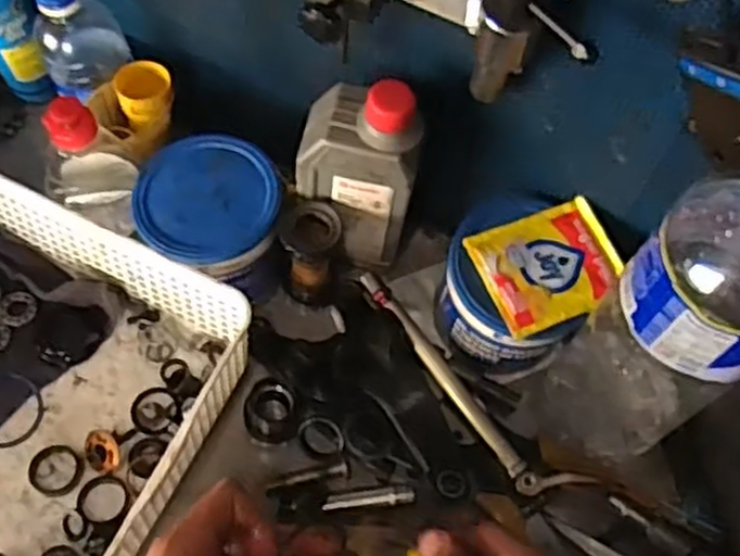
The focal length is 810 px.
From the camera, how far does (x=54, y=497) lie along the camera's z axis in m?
0.55

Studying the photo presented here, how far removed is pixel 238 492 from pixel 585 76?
31.7 cm

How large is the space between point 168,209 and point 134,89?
106mm

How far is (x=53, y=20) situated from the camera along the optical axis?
0.56 m

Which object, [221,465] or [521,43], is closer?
[521,43]

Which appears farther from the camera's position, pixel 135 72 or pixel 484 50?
pixel 135 72

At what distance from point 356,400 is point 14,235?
0.29 m

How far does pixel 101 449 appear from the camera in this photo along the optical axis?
0.55 meters

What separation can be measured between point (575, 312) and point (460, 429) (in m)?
0.12

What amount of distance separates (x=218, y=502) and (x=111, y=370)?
0.21 m

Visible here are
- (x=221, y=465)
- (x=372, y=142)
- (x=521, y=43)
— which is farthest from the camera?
(x=221, y=465)

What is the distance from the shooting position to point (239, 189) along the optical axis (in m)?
0.57

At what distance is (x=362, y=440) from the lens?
22.41 inches

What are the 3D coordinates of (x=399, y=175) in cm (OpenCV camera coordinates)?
(1.9, -6.7, 53.1)

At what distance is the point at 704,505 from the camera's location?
0.57 meters

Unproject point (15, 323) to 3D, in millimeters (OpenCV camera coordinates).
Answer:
(-265, 34, 601)

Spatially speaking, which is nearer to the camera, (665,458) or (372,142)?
(372,142)

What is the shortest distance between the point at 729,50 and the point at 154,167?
37.6 centimetres

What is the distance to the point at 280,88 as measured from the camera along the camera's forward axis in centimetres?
63.3

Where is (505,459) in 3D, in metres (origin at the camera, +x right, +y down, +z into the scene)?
(0.094, 0.127, 0.566)

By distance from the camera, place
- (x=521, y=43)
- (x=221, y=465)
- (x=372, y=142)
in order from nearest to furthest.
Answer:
(x=521, y=43) < (x=372, y=142) < (x=221, y=465)

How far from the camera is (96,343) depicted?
0.60 m

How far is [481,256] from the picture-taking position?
21.78 inches
